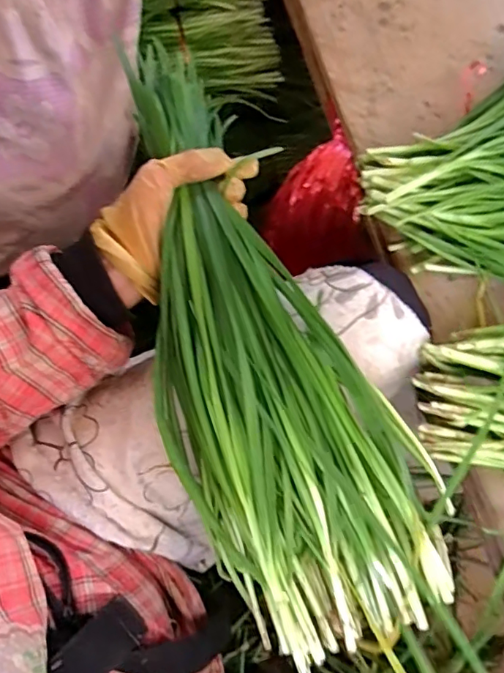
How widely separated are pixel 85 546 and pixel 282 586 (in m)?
0.148

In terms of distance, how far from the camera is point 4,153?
1.925 feet

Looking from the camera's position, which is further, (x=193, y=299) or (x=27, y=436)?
(x=27, y=436)

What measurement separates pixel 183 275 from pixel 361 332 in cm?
12.9

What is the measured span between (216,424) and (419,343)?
0.158m

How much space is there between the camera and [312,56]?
1.758 feet

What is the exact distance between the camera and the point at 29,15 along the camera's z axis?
50.7cm

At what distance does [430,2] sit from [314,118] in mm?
255

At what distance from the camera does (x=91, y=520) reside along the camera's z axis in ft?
1.155

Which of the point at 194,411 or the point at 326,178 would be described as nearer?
the point at 194,411

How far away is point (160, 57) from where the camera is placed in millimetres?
395

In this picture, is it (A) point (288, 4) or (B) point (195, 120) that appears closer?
(B) point (195, 120)

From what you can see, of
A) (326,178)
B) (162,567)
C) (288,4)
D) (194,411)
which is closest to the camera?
(194,411)

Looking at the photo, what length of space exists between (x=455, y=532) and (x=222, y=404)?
544 mm

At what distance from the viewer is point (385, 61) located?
51.4cm

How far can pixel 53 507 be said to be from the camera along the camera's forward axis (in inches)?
13.97

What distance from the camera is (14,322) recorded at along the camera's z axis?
33.7 centimetres

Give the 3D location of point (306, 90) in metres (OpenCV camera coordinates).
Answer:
(0.079, -0.360, 0.765)

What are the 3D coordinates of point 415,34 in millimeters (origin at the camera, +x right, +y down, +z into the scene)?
(162, -300, 526)

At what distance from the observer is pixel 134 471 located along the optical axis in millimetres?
360

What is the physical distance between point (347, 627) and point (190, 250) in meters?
0.257

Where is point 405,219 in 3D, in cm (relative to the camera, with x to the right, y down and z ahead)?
(11.8, -9.0, 39.8)

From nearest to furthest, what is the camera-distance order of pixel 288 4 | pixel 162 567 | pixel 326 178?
pixel 162 567 → pixel 326 178 → pixel 288 4
